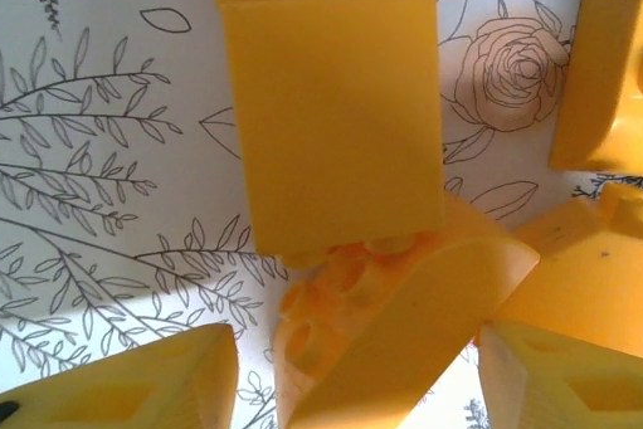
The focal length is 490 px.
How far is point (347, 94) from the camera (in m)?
0.077
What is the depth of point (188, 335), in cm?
8.4
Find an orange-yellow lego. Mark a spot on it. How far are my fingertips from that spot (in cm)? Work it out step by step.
Where the fingertips would meet: pixel (358, 343), depth: about 9.4 cm
Orange-yellow lego: pixel (368, 334), depth: about 8.3 cm
Forward = object depth - fingertip depth = 8.3 - 9.4 = -1.1 cm
Right of the fingertips: about 0.1 cm
Down from the fingertips: about -0.5 cm
Straight-line distance = sqrt(forward^2 + right^2 + down^2) = sqrt((-1.1)^2 + 0.1^2 + (-0.5)^2) = 1.2 cm
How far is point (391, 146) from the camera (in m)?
0.080
